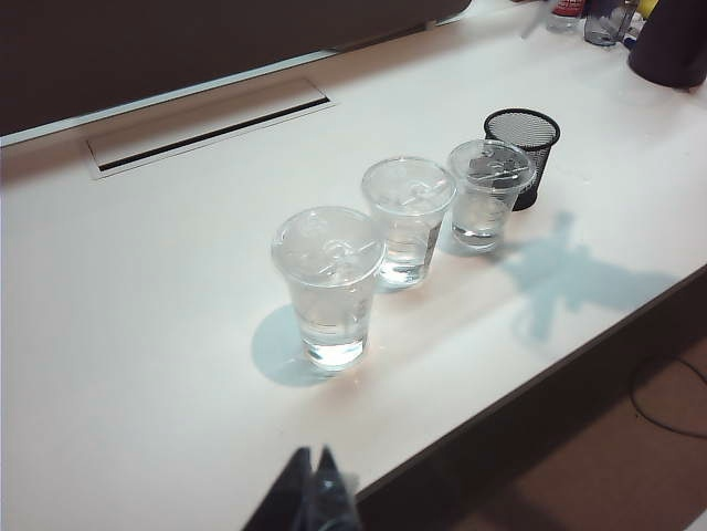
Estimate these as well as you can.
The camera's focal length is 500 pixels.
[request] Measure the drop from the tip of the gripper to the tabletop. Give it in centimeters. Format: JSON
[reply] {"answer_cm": 34.3}
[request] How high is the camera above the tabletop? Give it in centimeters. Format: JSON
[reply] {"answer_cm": 43.9}
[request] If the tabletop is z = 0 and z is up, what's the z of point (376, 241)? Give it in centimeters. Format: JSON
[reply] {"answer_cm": 14.6}
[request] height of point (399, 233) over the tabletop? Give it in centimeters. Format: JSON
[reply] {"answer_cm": 9.0}
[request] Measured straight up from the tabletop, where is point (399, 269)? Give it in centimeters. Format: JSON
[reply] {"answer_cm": 3.0}
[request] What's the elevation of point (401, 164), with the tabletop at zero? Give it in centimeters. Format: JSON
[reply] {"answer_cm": 12.6}
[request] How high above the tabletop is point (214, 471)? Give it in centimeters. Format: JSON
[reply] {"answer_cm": 0.0}
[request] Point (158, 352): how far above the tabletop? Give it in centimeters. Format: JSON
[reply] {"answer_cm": 0.0}
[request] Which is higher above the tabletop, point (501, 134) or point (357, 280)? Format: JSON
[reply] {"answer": "point (357, 280)"}
